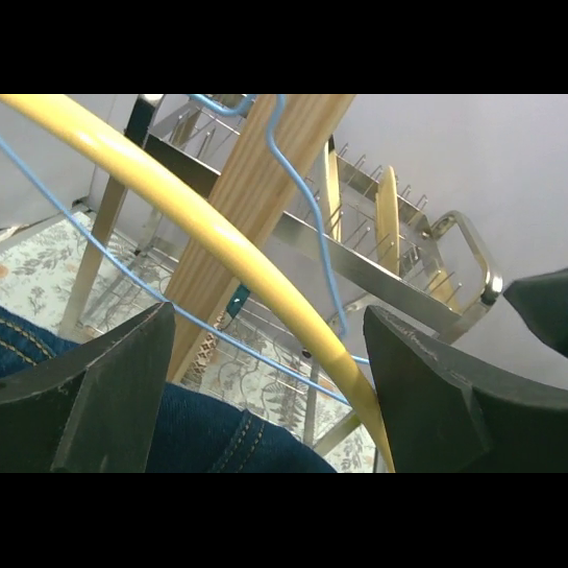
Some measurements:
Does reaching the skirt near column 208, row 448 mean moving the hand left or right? Pretty sure it's left.
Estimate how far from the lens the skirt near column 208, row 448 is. 14.2cm, roughly.
